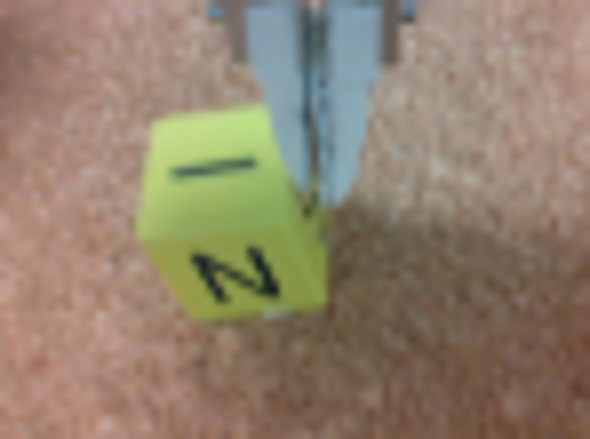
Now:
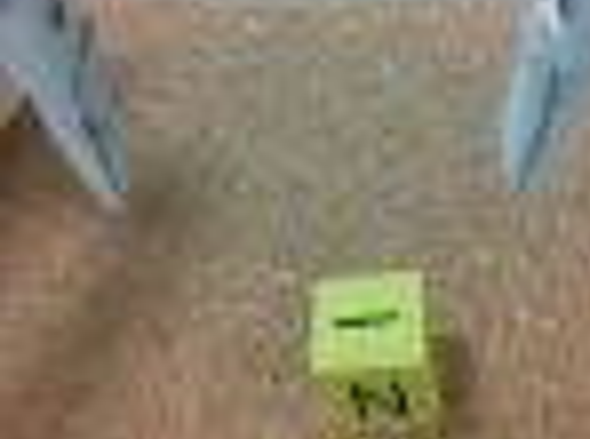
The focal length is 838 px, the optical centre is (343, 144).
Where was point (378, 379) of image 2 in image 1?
[231, 246]
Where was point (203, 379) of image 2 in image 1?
[26, 260]
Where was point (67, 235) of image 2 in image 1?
out of view
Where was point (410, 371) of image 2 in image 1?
[269, 234]
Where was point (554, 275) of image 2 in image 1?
[482, 117]
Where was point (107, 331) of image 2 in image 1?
out of view
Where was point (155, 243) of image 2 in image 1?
out of view
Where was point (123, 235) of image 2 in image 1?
out of view
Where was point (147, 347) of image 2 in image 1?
out of view
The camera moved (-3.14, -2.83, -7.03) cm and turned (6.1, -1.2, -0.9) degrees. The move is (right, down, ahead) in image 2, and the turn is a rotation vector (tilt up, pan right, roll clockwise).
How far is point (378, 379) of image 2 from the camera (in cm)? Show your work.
Same point in image 1: (231, 246)
Lens distortion: small
Without the rotation = (231, 246) rotated by (-6.1, 1.2, 0.9) degrees = (245, 336)
Parallax in x = 245 − 378 = -133 px
Pixels from centre = 245 − 343 = -98 px
Depth = (focal length × move right − pixels from centre × move ahead) / parallax = (838 × (-3.14) − (-98) × (-7.03)) / (-133) = (-2631.32 − 688.94) / (-133) = -3320.26 / (-133) = 25.0 cm
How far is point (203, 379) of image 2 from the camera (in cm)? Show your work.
Same point in image 1: (26, 260)
Lens distortion: small
Without the rotation = (26, 260) rotated by (-6.1, 1.2, 0.9) degrees = (37, 346)
Parallax in x = 37 − 203 = -166 px
Pixels from centre = 37 − 343 = -306 px
Depth = (focal length × move right − pixels from centre × move ahead) / parallax = (838 × (-3.14) − (-306) × (-7.03)) / (-166) = (-2631.32 − 2151.18) / (-166) = -4782.5 / (-166) = 28.8 cm
